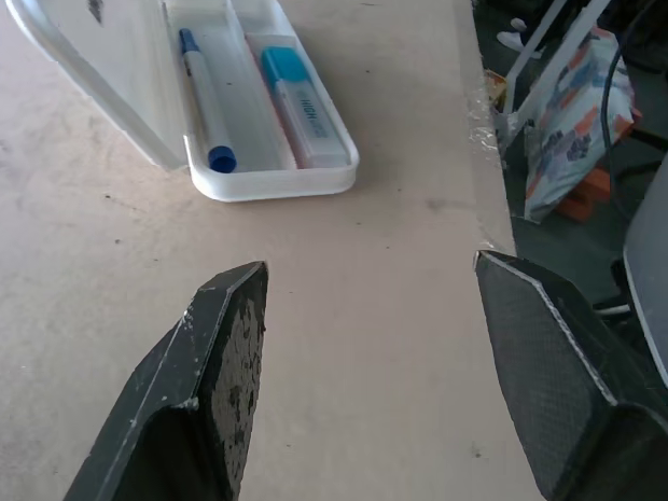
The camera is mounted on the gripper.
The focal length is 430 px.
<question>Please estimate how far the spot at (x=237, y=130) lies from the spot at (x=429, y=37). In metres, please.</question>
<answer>Around 0.231 m</answer>
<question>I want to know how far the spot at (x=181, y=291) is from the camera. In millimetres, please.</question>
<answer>Around 164 mm</answer>
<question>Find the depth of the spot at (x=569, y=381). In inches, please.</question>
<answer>Around 2.6 in</answer>
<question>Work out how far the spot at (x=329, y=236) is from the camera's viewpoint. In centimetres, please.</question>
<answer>Around 19.9 cm</answer>
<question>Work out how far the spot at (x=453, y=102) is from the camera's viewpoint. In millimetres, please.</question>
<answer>Around 306 mm</answer>
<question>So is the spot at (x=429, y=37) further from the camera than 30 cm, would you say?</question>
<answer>Yes</answer>
